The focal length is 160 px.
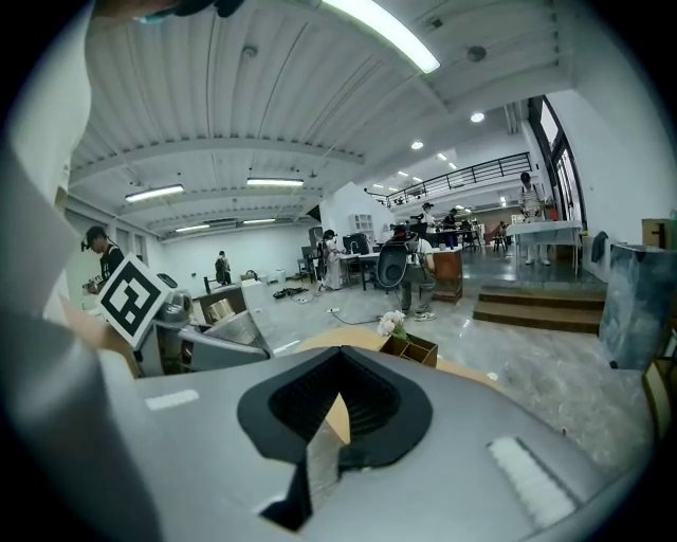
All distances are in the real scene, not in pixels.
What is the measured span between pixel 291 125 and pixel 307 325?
281.2cm

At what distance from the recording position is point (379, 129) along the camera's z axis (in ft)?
6.657

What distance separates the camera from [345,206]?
15.828 feet

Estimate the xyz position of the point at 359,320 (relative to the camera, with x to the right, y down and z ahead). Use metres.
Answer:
(0.249, 0.677, 2.032)

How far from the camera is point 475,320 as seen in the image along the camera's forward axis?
137.3 cm

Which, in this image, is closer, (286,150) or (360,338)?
(360,338)

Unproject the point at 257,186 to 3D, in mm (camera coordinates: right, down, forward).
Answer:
(-2037, -2019, 3448)

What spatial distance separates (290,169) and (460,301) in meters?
3.857

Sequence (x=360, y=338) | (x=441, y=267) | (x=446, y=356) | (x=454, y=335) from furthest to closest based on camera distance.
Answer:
(x=441, y=267) → (x=454, y=335) → (x=446, y=356) → (x=360, y=338)

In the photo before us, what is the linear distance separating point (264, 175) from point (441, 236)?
13.158ft

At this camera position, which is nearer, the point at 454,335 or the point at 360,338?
the point at 360,338

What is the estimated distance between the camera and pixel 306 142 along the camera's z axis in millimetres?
2176

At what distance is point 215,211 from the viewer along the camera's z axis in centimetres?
411.0

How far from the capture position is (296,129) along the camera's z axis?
1.847m

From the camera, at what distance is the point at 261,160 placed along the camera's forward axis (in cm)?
242.9

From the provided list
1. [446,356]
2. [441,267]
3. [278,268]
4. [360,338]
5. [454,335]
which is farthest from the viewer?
[278,268]

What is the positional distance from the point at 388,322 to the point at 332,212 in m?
4.361

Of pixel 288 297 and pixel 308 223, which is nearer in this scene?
pixel 288 297

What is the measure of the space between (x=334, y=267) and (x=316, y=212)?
251.0cm

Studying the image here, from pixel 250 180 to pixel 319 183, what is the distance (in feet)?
6.156

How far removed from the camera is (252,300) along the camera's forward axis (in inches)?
115.28

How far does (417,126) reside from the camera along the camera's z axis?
1.803m

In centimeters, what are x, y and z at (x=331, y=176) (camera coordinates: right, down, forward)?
(-20.4, -221.5, 352.6)
